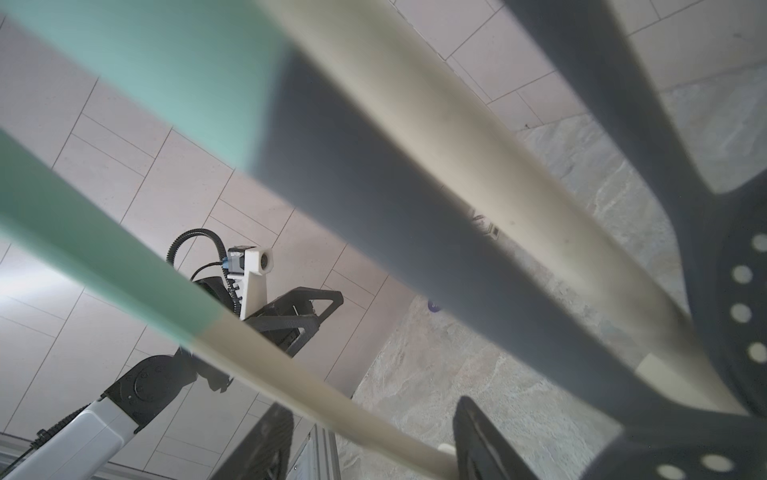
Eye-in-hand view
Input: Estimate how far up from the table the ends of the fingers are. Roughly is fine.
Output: The drop is 247 mm.
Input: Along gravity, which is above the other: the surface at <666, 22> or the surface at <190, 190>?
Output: The surface at <190, 190> is higher.
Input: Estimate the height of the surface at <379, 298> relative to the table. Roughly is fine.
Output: It's 33 mm up.
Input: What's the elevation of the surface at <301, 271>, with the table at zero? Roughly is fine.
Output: It's 228 mm up.
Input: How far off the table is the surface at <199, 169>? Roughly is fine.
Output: It's 490 mm up.
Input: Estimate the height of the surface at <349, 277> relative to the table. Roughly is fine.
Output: Its height is 126 mm.
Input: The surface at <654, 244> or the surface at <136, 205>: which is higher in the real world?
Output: The surface at <136, 205> is higher.
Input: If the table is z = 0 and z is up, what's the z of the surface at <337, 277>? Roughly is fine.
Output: It's 151 mm up.
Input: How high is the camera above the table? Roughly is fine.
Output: The camera is at 302 mm.
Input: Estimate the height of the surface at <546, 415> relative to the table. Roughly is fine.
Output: Its height is 0 mm.
